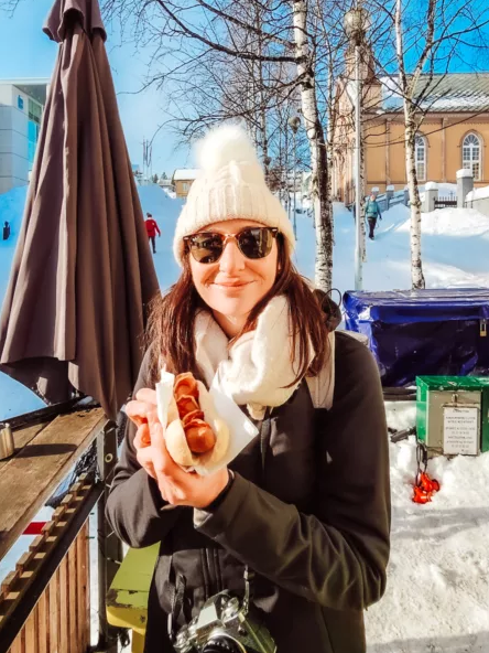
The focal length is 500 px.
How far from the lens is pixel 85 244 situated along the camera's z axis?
246 centimetres

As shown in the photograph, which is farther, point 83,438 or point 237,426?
point 83,438

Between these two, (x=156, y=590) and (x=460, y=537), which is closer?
(x=156, y=590)

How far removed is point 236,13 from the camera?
809cm

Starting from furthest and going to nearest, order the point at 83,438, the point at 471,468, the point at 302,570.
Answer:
the point at 471,468, the point at 83,438, the point at 302,570

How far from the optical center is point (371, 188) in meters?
37.6

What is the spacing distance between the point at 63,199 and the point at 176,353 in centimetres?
137

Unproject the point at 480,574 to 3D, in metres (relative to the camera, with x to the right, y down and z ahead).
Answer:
(1.51, 1.55, 3.66)

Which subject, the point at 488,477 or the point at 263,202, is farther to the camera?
the point at 488,477

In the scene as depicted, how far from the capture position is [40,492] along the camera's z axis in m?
1.91

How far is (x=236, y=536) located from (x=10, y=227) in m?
26.4

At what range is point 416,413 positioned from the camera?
17.4ft

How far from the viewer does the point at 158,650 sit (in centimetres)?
162

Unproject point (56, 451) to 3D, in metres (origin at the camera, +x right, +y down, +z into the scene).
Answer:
(-0.82, 0.52, 2.28)

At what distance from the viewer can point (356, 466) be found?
1.36m

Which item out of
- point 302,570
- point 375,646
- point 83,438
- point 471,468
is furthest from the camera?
point 471,468

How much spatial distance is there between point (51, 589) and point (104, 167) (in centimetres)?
199

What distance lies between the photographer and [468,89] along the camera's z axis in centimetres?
3645

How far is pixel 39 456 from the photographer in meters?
2.23

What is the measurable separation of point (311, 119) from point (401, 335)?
2801mm

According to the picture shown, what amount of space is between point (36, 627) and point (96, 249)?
1.63 metres

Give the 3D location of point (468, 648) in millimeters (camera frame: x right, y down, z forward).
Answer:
(1209, 1703, 3153)

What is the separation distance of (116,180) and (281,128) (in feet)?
41.4
